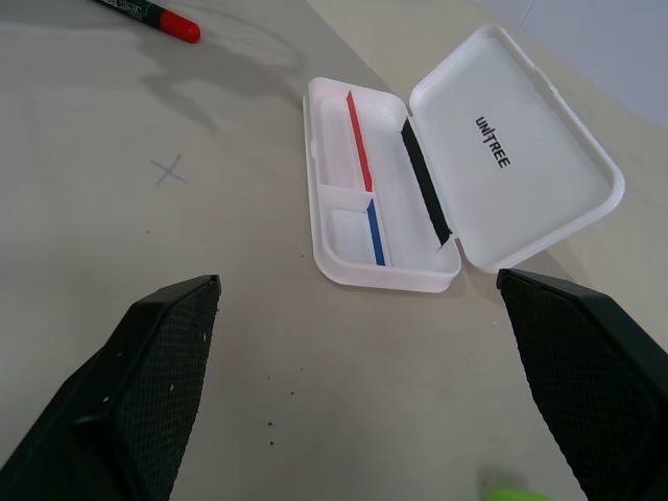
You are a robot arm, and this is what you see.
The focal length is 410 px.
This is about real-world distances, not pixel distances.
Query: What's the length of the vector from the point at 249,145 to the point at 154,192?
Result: 7.7 cm.
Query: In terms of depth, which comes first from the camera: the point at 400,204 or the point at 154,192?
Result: The point at 154,192.
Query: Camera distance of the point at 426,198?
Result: 28.3 cm.
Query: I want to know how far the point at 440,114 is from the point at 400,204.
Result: 8.3 cm.
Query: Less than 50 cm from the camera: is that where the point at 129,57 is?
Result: Yes.
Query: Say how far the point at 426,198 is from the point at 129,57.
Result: 23.8 cm.
